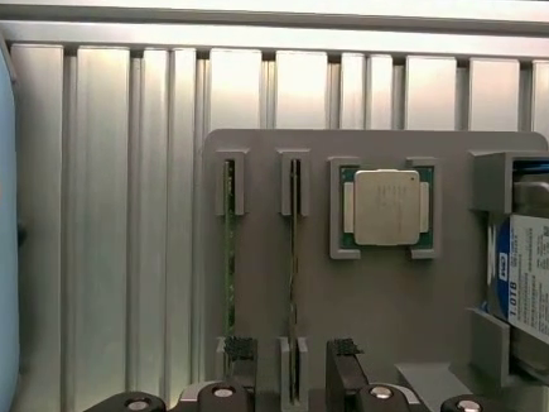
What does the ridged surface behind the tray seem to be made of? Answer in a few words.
Shiny metal
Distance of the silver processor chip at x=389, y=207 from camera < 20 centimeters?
No
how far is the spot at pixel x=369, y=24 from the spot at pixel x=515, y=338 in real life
20.0 centimeters
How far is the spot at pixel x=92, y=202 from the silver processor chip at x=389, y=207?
Close to 17.6 centimeters.
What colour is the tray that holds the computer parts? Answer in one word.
Grey
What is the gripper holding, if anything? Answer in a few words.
Nothing, its fingers are open
